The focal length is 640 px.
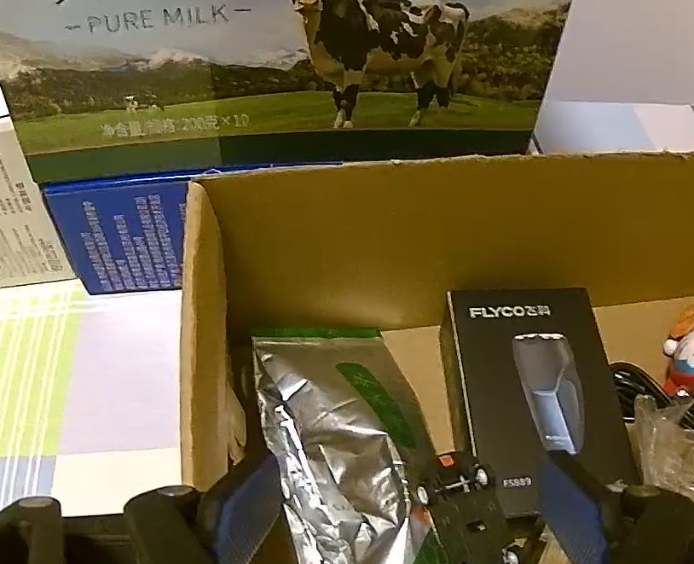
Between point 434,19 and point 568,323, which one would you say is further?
point 568,323

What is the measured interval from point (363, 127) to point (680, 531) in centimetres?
26.3

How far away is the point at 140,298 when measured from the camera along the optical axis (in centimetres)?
38.5

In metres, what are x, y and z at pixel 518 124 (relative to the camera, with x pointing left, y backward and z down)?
(-0.088, -0.317, -0.083)

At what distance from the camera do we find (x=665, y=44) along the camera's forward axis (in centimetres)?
60.6

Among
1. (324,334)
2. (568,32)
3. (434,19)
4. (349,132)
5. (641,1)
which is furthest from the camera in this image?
(568,32)

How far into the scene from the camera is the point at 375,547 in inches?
9.88

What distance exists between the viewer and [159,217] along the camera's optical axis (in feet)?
1.114

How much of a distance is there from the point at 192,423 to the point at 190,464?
1.5cm

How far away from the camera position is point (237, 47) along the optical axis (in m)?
0.268

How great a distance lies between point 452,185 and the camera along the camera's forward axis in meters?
0.283

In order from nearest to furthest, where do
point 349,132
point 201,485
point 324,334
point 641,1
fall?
point 201,485
point 349,132
point 324,334
point 641,1

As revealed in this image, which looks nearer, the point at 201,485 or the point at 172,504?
the point at 172,504

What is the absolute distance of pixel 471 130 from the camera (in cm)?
31.8

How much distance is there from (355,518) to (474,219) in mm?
150

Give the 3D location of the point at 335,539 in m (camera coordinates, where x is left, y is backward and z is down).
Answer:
(0.007, -0.264, 0.113)

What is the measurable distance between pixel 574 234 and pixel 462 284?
0.218 ft

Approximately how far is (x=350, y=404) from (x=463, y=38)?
17.6cm

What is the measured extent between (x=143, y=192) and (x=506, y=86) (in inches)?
7.61

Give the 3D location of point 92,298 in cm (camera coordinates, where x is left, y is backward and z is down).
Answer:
(16.3, -38.3, 0.9)

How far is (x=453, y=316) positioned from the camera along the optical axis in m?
0.323

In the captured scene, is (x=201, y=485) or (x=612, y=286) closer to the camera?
(x=201, y=485)

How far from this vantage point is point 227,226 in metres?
0.284
